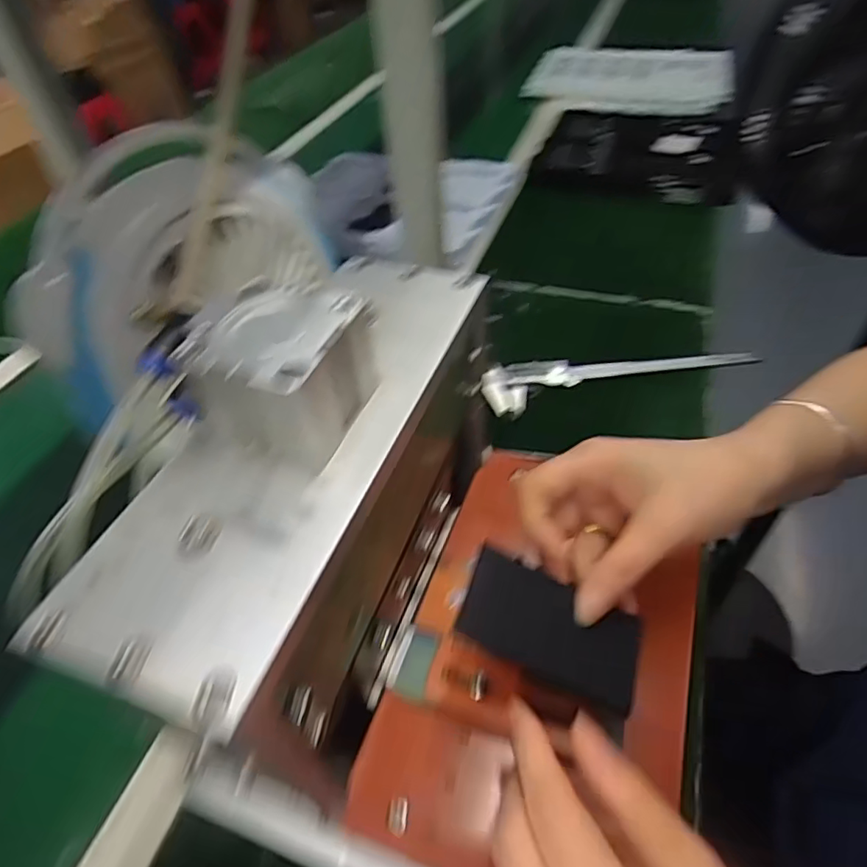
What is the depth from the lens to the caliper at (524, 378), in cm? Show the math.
Edges: (479, 390), (758, 362)
True size parallel to the image plane ≈ 29.7 cm
Size in pixels = sqrt((758 - 479)^2 + (390 - 362)^2) = 280 px
Focal length ≈ 570 px
Distance = focal length * true size / size in pixels = 570 * 29.7 / 280 = 60.5 cm
